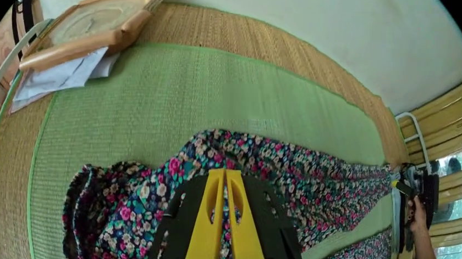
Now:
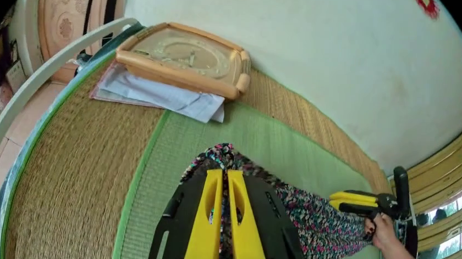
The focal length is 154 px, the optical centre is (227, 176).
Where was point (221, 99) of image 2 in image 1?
[104, 49]
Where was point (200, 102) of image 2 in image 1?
[83, 66]
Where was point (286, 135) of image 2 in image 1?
[220, 62]
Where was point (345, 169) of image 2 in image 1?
[334, 102]
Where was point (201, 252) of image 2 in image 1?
moved
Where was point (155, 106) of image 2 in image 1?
[49, 92]
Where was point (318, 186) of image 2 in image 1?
[283, 125]
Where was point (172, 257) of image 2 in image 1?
on the gripper
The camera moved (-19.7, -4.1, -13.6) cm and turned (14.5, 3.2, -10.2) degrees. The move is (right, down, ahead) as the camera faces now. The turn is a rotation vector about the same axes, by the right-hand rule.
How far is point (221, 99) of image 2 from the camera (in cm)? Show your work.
In image 1: (104, 49)
Lens distortion: too large to triangulate
Estimated depth ≈ 36.6 cm
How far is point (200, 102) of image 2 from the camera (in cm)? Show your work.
In image 1: (83, 66)
Lens distortion: too large to triangulate
Estimated depth ≈ 35.2 cm
